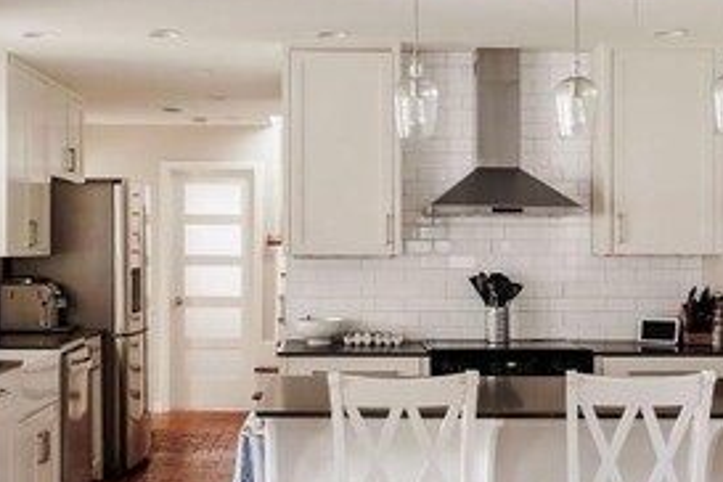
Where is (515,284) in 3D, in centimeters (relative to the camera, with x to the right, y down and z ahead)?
(80, 23, 630)

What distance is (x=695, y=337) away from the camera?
6.18m

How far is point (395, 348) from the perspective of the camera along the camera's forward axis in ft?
19.5

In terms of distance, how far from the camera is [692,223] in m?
6.19

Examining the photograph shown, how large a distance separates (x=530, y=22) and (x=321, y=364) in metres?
1.88

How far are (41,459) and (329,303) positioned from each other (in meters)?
1.71

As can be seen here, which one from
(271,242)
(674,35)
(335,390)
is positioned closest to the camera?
(335,390)

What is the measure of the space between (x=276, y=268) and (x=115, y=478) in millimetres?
3078

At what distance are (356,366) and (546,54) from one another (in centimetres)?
199

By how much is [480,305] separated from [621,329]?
2.47ft

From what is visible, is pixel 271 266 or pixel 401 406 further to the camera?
pixel 271 266

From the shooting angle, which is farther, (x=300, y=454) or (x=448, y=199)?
(x=448, y=199)

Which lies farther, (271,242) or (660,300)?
(271,242)

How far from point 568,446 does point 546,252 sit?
280cm

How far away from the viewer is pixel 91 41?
18.4 ft

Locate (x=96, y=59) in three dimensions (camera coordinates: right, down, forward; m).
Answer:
(-1.42, -0.98, 6.18)

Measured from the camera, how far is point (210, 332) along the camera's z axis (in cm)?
959

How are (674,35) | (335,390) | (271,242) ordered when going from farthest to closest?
(271,242)
(674,35)
(335,390)

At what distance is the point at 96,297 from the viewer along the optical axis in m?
6.85

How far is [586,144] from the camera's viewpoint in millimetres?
6320

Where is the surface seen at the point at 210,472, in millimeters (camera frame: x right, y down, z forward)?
(-932, 1427, 7163)

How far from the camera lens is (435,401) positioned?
347 centimetres

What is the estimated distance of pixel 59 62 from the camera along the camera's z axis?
20.5 feet
